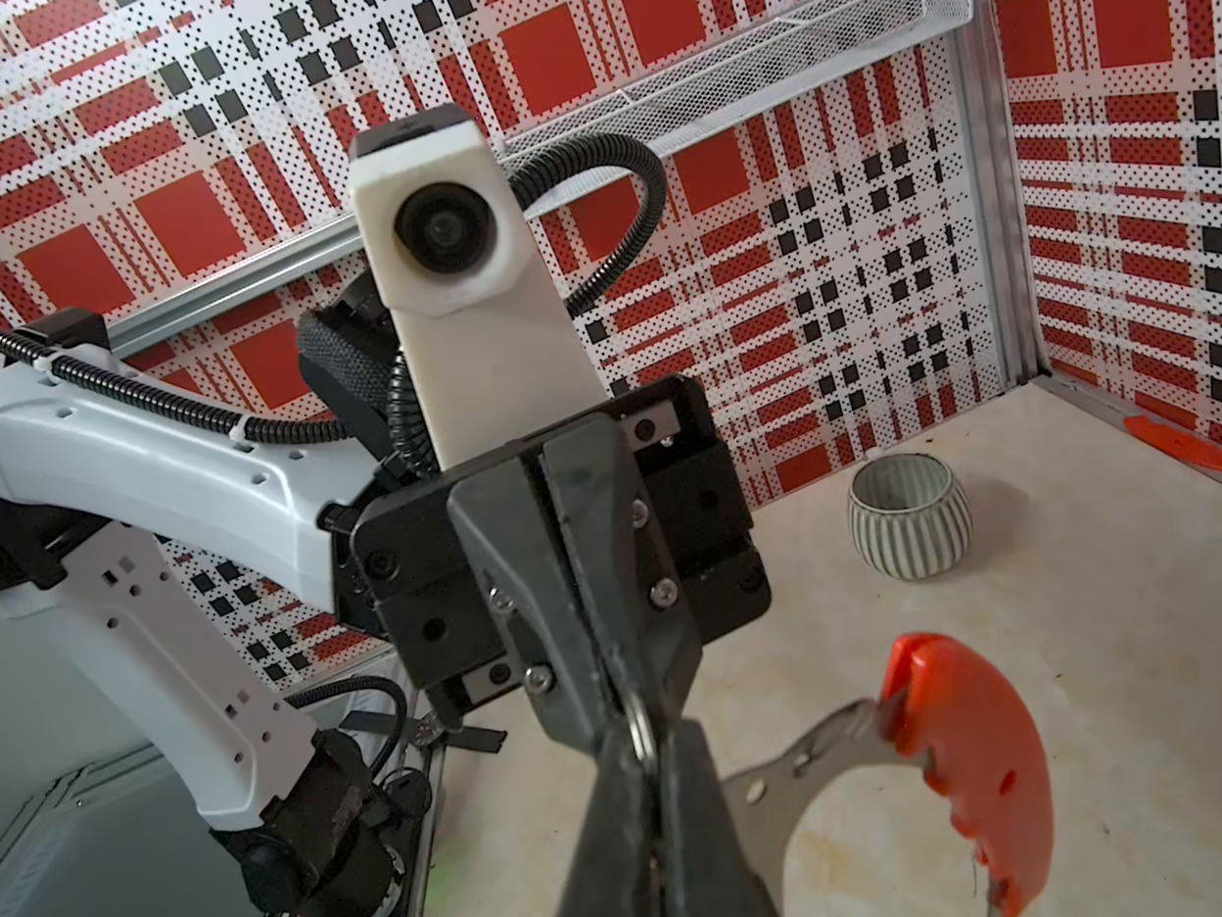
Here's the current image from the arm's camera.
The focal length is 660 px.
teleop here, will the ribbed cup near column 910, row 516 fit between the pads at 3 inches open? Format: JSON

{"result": false}

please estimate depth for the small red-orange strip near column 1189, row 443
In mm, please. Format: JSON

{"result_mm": 605}

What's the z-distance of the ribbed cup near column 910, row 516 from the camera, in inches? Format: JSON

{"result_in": 21.1}

